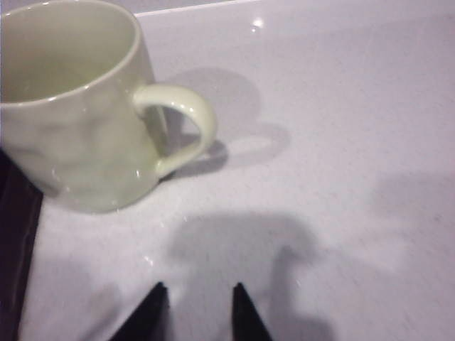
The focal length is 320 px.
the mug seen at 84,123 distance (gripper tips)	9 centimeters
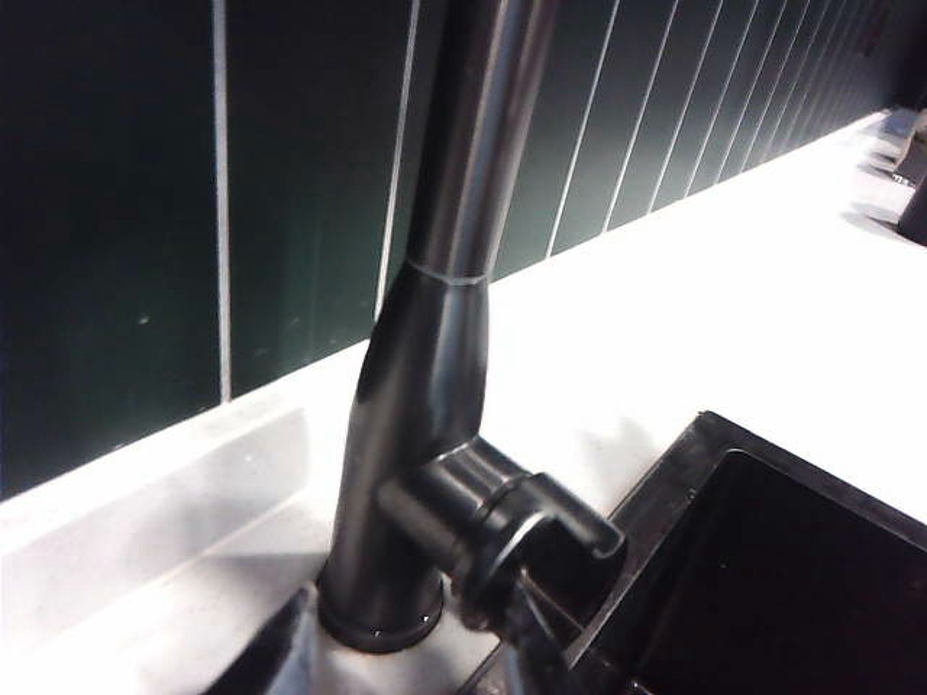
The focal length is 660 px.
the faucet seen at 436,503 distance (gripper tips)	9 centimeters
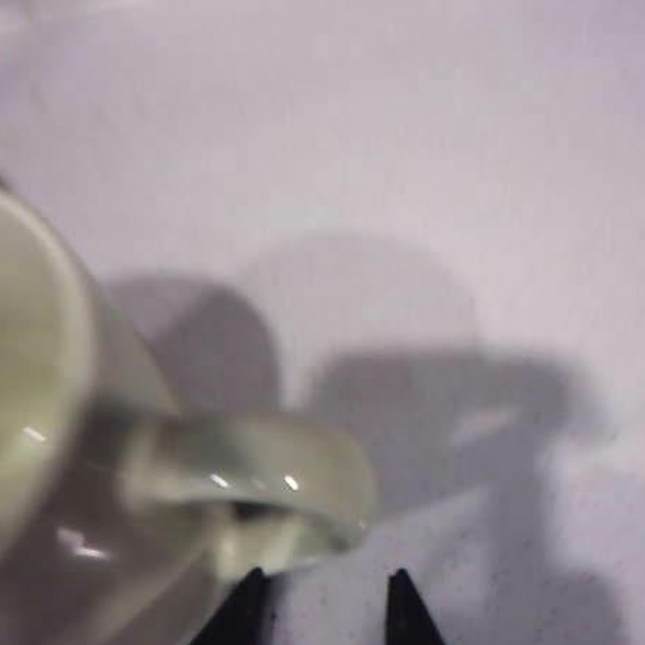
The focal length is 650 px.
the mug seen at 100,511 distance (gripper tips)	4 centimeters
